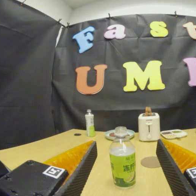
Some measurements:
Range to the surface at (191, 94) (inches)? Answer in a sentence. The depth is 29 in.
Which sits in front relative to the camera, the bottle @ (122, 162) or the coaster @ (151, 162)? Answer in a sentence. The bottle is nearer the lens.
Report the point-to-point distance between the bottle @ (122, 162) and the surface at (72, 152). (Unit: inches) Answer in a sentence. It comes to 6 in.
